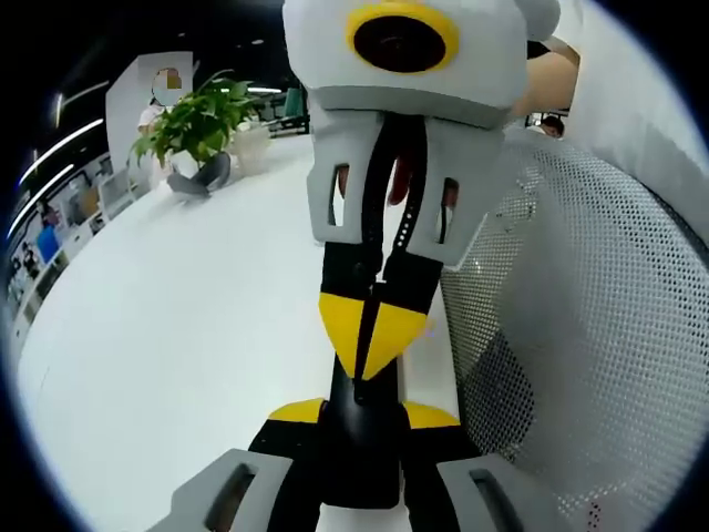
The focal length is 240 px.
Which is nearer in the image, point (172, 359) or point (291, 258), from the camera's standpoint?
point (172, 359)

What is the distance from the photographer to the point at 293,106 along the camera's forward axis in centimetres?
125.0

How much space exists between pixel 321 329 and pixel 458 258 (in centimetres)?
11.8

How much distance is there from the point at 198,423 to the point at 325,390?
0.098 metres

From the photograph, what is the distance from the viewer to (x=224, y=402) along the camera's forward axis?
124 millimetres

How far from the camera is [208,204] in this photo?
15.17 inches

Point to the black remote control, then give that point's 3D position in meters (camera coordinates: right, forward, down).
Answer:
(361, 438), at (-0.003, 0.098, 0.076)

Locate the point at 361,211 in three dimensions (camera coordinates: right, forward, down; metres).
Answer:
(-0.002, 0.097, -0.031)

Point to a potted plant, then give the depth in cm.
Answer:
(199, 122), 33.9 cm

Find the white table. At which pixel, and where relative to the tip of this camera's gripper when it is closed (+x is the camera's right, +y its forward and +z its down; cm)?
(167, 334), offset (-18.6, 3.5, -0.3)

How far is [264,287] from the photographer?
0.208 meters

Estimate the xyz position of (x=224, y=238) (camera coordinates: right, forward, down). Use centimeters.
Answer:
(-19.6, 27.6, -6.2)

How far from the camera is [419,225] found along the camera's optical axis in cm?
9.5

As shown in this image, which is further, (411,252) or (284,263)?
(284,263)

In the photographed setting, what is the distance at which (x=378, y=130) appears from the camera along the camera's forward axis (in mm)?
84

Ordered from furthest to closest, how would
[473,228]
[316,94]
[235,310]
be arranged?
[235,310], [473,228], [316,94]

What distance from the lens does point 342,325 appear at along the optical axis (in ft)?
0.365

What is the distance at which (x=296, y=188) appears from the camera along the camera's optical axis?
1.330 feet

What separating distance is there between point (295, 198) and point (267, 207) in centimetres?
5.0

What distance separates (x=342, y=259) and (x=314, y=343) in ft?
0.285
